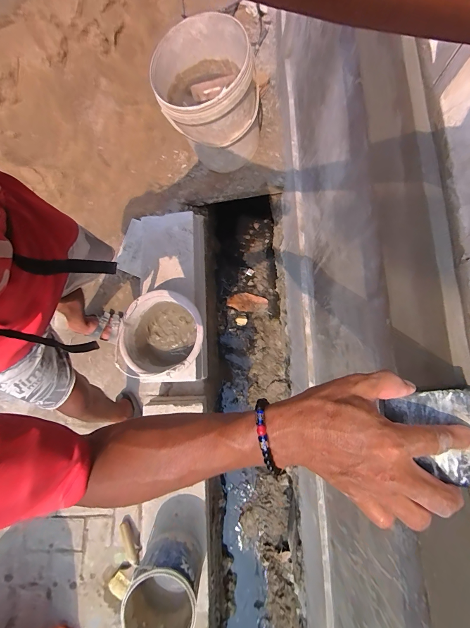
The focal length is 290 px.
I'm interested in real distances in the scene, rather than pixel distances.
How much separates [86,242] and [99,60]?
0.930 m

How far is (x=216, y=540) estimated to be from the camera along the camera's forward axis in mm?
1151

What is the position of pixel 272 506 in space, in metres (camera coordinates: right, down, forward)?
(0.161, 0.834, 1.308)

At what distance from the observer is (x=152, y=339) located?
3.055 feet

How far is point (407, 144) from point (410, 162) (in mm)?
22

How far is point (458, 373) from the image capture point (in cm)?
28.0

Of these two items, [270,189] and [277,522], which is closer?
[270,189]

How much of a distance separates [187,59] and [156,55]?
98 mm

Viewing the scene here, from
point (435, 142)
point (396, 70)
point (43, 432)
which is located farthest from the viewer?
point (396, 70)

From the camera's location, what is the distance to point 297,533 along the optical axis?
3.311ft

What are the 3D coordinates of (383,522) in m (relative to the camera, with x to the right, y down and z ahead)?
(0.117, 0.164, 0.238)

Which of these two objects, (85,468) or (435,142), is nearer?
(85,468)

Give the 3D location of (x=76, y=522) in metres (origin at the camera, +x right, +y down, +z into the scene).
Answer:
(-0.548, 0.712, 1.020)

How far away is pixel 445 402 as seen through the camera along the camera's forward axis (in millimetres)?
251

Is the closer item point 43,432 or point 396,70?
point 43,432

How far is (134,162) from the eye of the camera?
1.179 m

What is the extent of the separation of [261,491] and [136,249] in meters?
1.169

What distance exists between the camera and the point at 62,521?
1011 millimetres

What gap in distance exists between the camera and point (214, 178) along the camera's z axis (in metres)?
1.137

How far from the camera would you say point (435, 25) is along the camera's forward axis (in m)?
0.104

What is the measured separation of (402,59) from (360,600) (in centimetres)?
85.6

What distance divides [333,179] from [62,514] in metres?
1.329

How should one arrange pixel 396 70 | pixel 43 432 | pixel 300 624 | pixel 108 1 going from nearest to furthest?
pixel 43 432 < pixel 396 70 < pixel 108 1 < pixel 300 624
